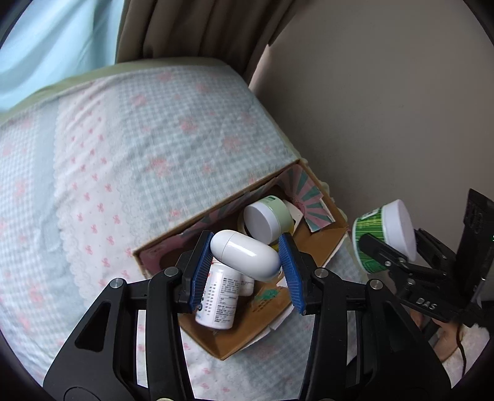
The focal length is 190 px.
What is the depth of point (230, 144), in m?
0.427
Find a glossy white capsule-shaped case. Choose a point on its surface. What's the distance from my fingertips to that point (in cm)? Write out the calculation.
Where the fingertips would meet: pixel (246, 238), depth ≈ 13.1 cm
Glossy white capsule-shaped case: pixel (245, 254), depth ≈ 9.8 cm
Forward = object depth − fingertip depth = 9.8 − 13.1 = -3.3 cm
Right of the fingertips ≈ 0.0 cm
Down from the fingertips ≈ 0.1 cm
Total distance = √(forward² + right² + down²) = √((-3.3)² + 0.0² + 0.1²) = 3.3 cm
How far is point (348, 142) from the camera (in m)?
0.541
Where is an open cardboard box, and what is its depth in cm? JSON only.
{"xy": [321, 244], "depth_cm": 32.6}
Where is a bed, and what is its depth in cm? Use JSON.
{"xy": [148, 148], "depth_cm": 34.2}
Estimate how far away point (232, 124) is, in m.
0.457
